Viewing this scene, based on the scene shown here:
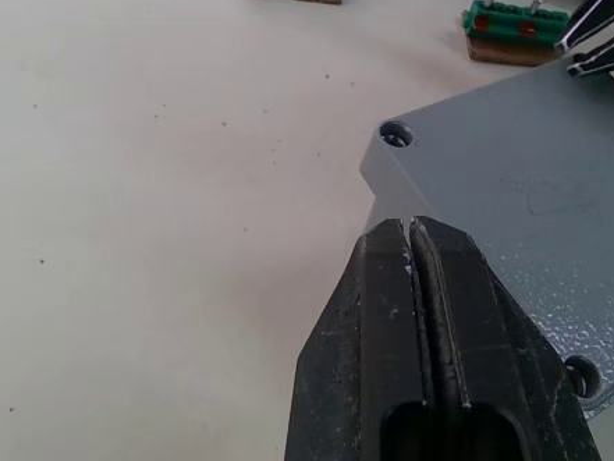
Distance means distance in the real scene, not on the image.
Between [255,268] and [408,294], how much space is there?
9.6cm

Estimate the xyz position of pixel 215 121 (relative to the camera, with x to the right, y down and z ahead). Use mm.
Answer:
(-31, -37, 188)

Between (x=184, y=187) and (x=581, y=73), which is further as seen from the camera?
(x=184, y=187)

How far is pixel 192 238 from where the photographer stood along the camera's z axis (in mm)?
165

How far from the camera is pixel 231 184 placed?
0.577 feet

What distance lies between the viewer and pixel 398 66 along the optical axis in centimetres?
21.4

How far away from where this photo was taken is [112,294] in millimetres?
154

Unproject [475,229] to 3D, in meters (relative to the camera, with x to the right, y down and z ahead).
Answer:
(0.035, 0.000, 0.111)

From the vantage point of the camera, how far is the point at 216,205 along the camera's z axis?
171 millimetres

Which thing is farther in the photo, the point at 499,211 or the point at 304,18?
the point at 304,18

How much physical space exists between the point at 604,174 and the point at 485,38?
0.121 meters

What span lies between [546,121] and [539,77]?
0.050 ft

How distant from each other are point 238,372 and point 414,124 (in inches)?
3.07

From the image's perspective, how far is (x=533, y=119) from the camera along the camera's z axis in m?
0.130

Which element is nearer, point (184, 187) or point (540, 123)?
point (540, 123)

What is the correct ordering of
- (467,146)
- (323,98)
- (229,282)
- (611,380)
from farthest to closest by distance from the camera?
(323,98)
(229,282)
(467,146)
(611,380)

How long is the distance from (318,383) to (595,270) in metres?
0.074

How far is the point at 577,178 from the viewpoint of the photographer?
0.401ft

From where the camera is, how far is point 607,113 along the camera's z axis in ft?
0.442

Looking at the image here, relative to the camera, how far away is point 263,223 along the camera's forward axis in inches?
6.72

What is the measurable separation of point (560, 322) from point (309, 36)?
155 mm

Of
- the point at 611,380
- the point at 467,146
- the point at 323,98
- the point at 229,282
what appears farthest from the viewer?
the point at 323,98

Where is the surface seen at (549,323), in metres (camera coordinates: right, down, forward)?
(0.046, 0.018, 0.101)
